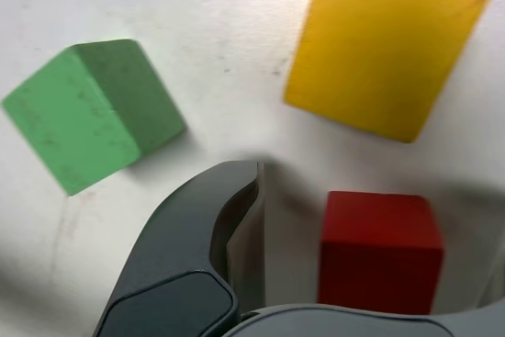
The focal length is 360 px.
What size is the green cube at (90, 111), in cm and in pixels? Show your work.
Real size: about 5.2 cm
Endpoints: (33, 147), (153, 72)
Apparent size = sqrt((153 - 33)^2 + (147 - 72)^2) = 142 px
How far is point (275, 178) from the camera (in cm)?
15.4
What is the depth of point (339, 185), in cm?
14.6
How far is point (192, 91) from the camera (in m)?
0.147
